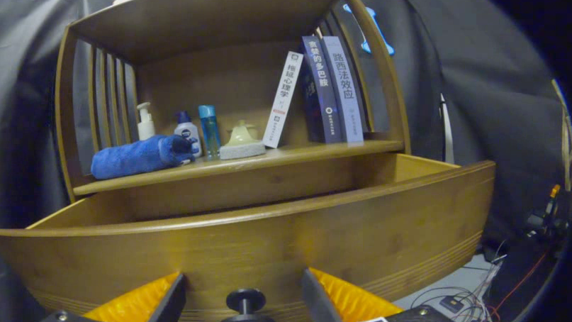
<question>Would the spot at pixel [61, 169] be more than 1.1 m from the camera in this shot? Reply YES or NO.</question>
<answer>NO</answer>
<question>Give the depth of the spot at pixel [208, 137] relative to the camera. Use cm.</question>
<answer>54.2</answer>
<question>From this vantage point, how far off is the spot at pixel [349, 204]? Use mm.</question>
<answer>146</answer>
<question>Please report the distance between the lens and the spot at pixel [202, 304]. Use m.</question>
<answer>0.130</answer>
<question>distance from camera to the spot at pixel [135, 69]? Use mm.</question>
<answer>538</answer>
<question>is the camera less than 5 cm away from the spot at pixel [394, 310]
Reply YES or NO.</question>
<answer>NO</answer>
